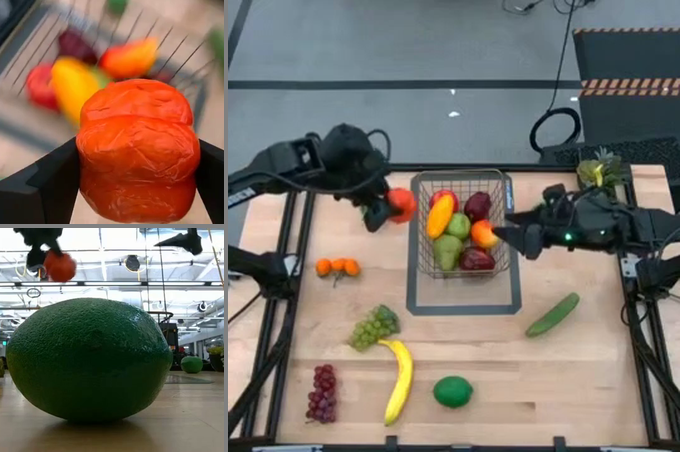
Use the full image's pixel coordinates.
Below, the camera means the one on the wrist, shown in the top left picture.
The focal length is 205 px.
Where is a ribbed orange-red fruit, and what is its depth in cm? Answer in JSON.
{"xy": [137, 148], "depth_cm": 7.1}
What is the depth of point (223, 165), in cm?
7.4
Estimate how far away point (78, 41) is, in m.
0.35
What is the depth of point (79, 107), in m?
0.27
